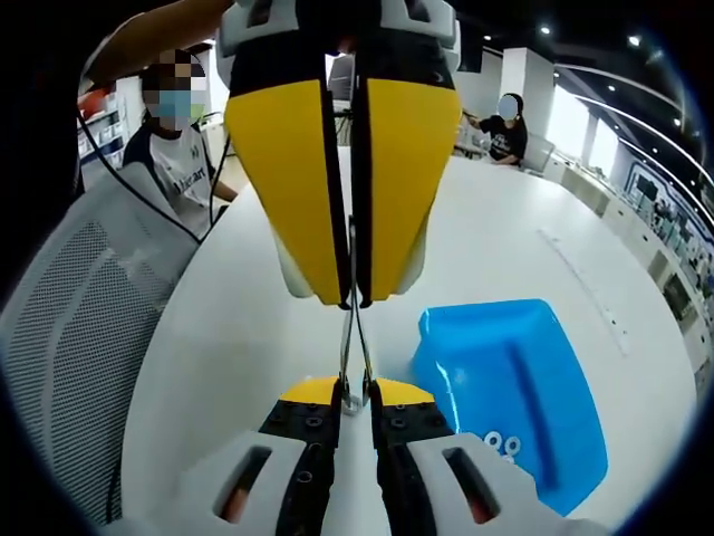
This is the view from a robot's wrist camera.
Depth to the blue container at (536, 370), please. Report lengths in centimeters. Looks like 14.7 centimeters.
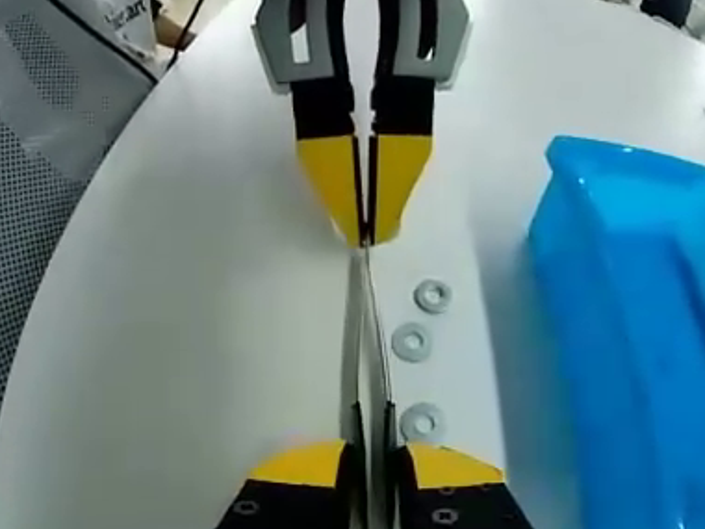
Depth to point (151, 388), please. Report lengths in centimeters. Looks like 13.3 centimeters.
